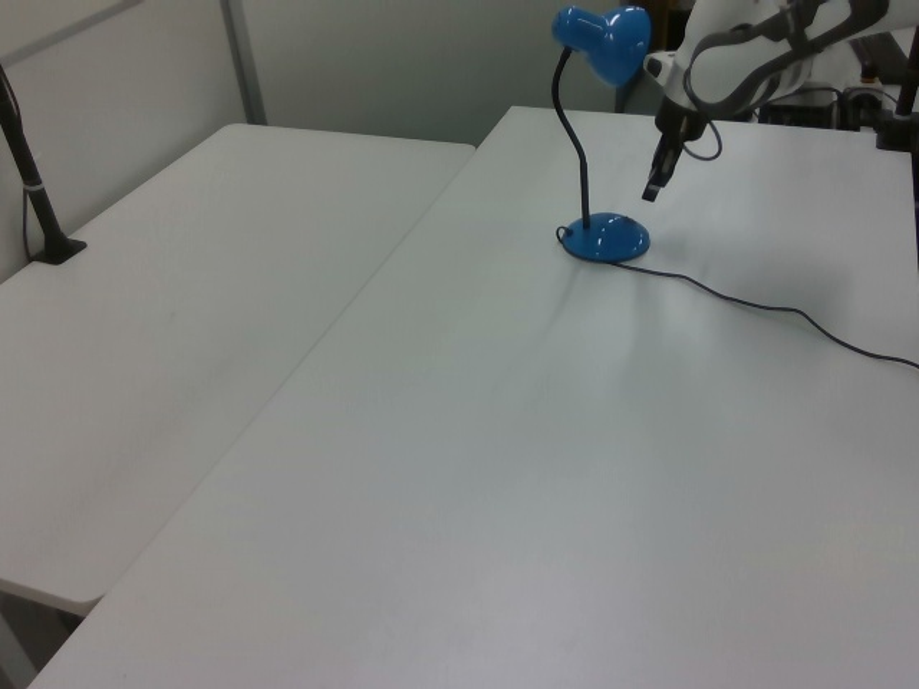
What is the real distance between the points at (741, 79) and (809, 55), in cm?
8.2
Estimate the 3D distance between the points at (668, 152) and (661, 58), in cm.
13.5
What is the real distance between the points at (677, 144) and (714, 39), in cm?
21.4
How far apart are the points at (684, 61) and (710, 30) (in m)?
0.058
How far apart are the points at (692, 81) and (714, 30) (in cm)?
10.4
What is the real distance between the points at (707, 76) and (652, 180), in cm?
25.6
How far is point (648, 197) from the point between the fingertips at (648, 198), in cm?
1.8
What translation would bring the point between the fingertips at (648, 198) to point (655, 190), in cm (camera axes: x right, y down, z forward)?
0.5, -0.9, -2.9
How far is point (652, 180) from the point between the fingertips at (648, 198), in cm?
7.3
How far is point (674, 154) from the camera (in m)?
1.292
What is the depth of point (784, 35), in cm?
101.4
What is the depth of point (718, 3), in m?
1.138
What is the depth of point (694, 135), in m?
1.275
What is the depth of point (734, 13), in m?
1.137
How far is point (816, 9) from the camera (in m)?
0.983
